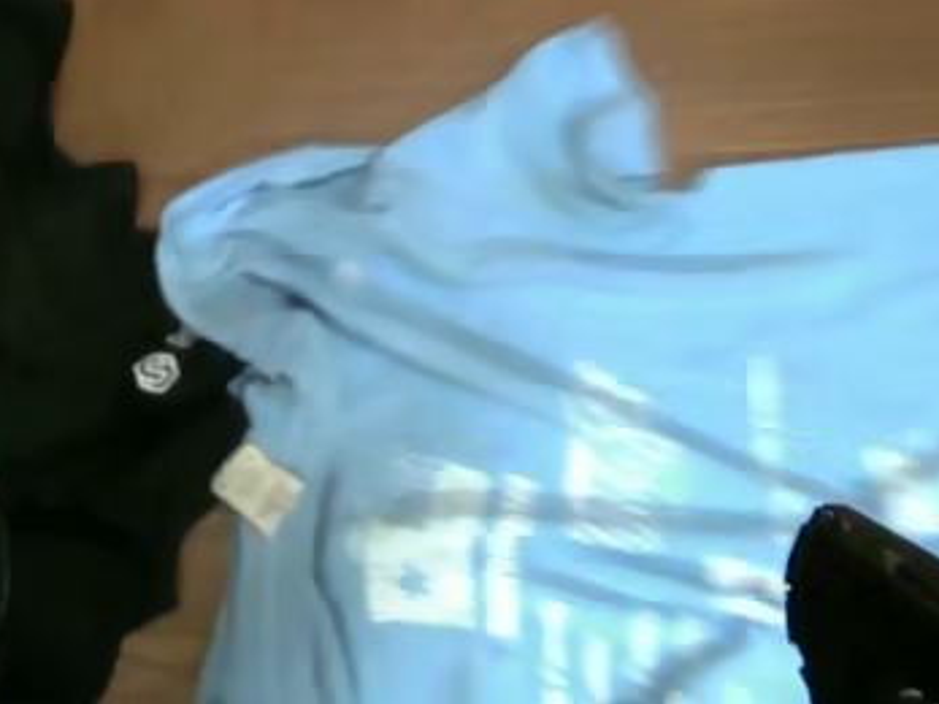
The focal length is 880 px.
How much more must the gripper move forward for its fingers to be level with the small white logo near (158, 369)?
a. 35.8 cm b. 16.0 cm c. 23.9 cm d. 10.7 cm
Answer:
c
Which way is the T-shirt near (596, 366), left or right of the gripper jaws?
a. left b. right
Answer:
b
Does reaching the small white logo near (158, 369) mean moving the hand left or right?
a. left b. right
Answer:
a
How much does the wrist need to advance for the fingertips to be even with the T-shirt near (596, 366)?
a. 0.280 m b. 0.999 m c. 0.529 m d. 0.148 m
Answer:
a
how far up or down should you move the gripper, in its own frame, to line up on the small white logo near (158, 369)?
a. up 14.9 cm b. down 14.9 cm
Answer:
b
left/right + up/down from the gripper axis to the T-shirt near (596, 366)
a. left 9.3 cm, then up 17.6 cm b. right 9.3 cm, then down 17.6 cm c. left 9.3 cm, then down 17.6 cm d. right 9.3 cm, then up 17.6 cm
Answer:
b
